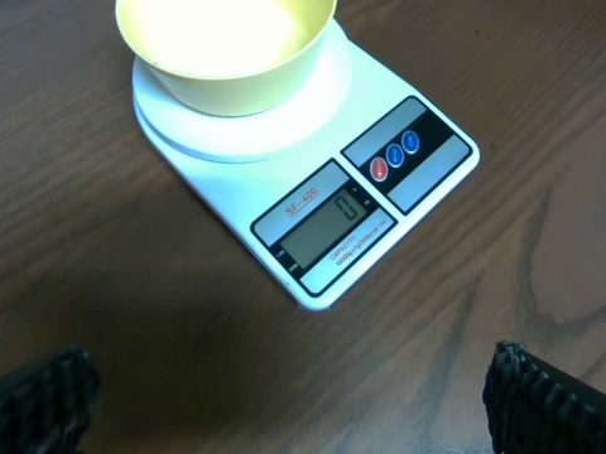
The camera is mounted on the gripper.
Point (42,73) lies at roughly 30.6 centimeters from the camera.
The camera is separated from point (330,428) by 20.6 centimeters.
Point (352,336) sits 22.5 centimeters from the camera.
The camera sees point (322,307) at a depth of 21.9 centimeters.
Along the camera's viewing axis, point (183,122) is 24.5 centimeters out.
